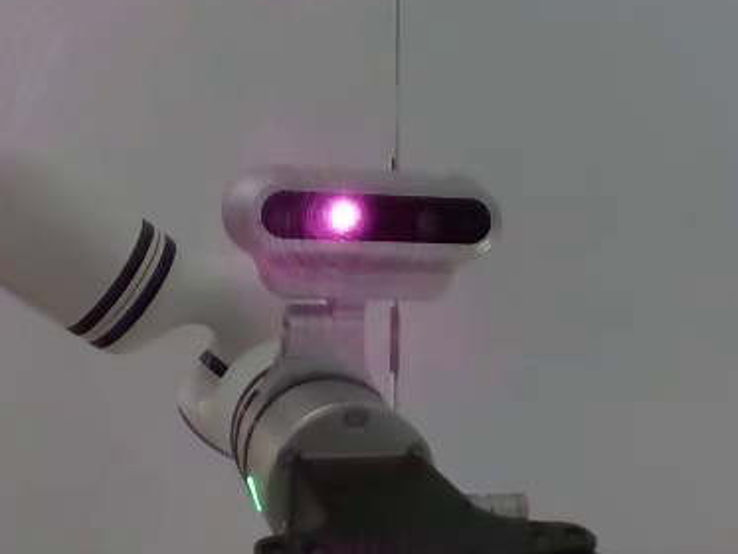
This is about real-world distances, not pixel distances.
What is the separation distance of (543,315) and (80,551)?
0.320 meters

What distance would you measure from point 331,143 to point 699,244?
0.244m

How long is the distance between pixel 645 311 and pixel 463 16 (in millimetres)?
220

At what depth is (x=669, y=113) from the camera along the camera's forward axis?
0.749 m

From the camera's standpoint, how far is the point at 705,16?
74.4 cm

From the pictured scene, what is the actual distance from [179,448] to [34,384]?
9.4 cm

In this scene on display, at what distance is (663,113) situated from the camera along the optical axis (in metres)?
0.749

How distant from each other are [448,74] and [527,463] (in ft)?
0.822

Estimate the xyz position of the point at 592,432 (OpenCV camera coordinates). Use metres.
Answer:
(0.143, 0.100, 0.767)

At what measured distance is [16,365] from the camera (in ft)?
2.391

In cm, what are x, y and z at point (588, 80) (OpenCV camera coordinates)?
(13.7, -12.3, 74.2)

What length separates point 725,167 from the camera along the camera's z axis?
0.756 m

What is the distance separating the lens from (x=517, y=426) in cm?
76.0

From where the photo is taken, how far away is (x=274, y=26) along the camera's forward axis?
720 mm

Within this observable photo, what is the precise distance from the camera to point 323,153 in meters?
0.732

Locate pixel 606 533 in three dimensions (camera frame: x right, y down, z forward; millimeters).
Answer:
(153, 165, 771)

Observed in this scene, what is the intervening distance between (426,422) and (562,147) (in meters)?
0.193

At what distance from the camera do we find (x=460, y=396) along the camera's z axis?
75.3 centimetres
